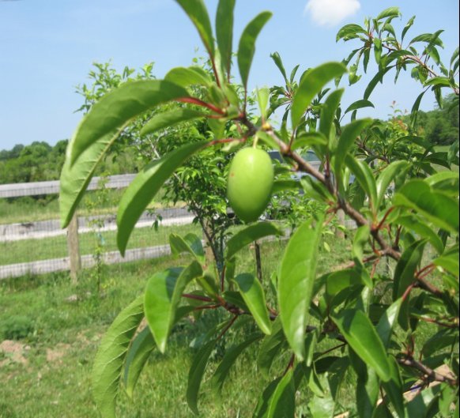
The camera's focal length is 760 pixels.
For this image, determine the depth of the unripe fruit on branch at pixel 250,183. about 444mm
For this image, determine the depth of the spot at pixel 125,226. about 445mm
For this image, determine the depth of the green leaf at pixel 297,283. about 412mm
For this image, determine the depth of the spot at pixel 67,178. about 425mm
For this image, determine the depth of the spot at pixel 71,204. about 427mm
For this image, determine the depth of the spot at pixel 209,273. about 490mm
